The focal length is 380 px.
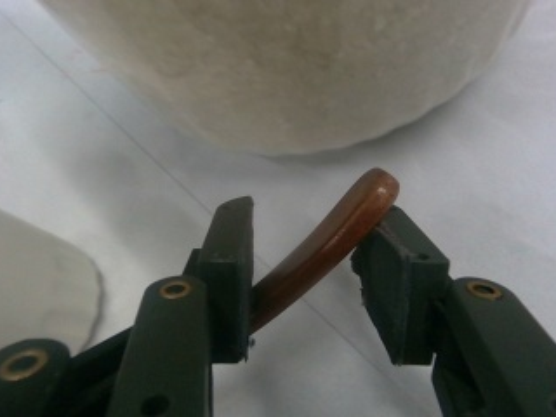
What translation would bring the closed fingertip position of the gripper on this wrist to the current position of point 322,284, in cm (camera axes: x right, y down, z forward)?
(0.8, 2.0, 2.0)

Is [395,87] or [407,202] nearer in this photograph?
[395,87]

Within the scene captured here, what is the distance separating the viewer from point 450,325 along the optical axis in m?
0.067

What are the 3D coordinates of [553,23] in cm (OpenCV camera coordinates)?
(10.7, -7.2, 14.7)

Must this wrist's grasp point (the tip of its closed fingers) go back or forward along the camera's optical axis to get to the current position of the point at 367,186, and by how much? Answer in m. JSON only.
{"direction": "back", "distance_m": 0.022}

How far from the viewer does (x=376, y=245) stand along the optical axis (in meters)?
0.087

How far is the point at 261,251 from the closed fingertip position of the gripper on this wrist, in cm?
3.7

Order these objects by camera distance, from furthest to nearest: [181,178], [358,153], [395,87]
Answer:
[181,178]
[358,153]
[395,87]

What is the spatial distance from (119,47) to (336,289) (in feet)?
0.325

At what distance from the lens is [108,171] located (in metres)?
0.189

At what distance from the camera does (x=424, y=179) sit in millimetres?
137

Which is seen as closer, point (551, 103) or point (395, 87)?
point (395, 87)

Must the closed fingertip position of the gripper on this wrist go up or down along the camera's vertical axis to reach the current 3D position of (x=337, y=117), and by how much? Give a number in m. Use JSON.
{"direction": "up", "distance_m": 0.033}

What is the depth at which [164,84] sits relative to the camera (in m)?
0.108

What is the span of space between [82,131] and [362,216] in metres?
0.183

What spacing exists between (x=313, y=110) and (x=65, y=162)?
0.158 m

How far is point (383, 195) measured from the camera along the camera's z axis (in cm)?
8.9

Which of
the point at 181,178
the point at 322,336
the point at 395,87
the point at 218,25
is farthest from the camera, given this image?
the point at 181,178

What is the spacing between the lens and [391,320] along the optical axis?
80 mm

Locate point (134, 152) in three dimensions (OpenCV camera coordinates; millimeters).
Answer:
(-72, -29, 190)

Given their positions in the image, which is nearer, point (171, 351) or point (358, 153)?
point (171, 351)

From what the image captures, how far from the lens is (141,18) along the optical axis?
8.3cm

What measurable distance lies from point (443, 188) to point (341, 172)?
0.037 metres

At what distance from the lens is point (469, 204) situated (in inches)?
5.05

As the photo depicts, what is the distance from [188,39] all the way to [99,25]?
0.081 ft

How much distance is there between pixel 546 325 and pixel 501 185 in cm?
4.6

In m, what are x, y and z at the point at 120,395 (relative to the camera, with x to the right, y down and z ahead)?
(-0.021, 0.024, 0.049)
